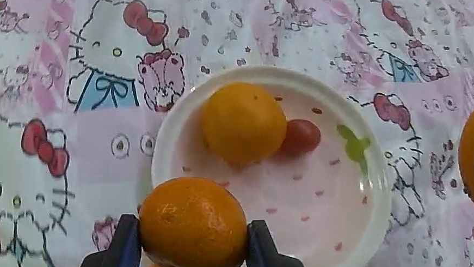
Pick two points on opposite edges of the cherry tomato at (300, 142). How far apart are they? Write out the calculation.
True size ≈ 3.1 cm
Edge pixels: (296, 156), (307, 120)
Size in pixels = √((307 - 296)² + (156 - 120)²) = 38 px
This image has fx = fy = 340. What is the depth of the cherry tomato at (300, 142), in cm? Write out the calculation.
Distance = focal length · true size / size in pixels = 340 · 3.1 / 38 = 27.7 cm
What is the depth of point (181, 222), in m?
0.108
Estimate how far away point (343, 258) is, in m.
0.233
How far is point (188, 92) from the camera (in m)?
0.270
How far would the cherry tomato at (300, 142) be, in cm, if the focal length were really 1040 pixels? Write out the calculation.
Distance = focal length · true size / size in pixels = 1040 · 3.1 / 38 = 84.8 cm
